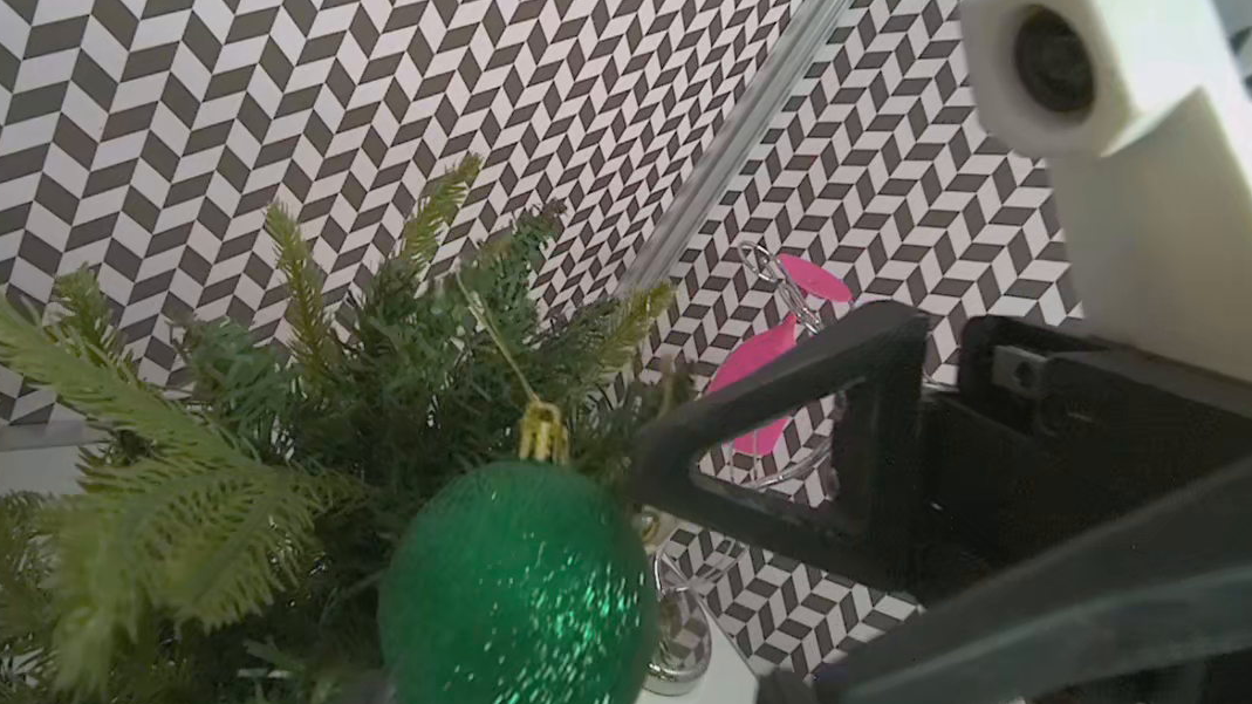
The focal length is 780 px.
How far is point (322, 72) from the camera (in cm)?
53.3
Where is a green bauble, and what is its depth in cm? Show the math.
Location: (515, 596)
Edge pixels: (381, 620), (656, 620)
Apparent size = 656 − 381 = 275 px
Actual size ≈ 5.7 cm
Distance from the camera = focal length × actual size / apparent size = 780 × 5.7 / 275 = 16.2 cm
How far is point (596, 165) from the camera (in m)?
0.776
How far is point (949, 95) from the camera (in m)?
0.745
